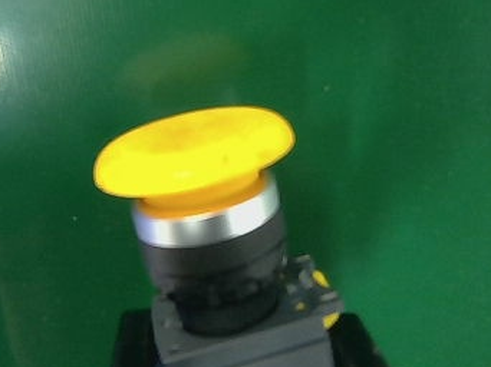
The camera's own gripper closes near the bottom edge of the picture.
Operator: How should the TCP move, along its own three axes, to reach the yellow-capped button?
Robot: left 11 mm; up 51 mm; back 22 mm
